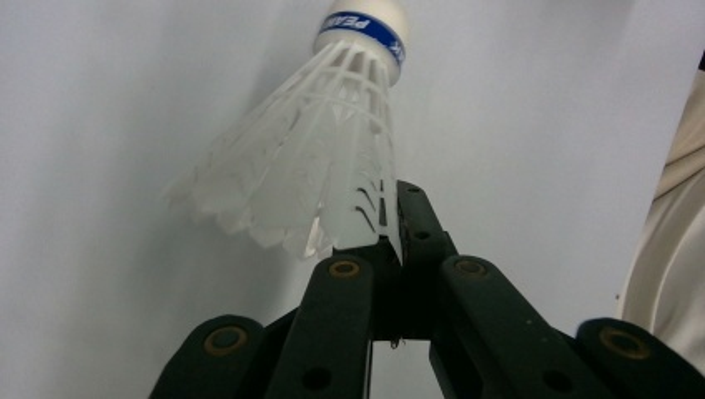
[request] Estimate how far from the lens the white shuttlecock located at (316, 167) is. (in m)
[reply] 0.089 m
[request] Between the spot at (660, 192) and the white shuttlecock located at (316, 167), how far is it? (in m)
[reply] 0.283 m
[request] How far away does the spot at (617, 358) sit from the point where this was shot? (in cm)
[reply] 5.4 cm
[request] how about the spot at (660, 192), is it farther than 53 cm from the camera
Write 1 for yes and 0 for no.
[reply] 0
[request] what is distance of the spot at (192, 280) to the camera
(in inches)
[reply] 6.5 in
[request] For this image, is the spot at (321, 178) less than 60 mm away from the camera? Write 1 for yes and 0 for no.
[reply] 0
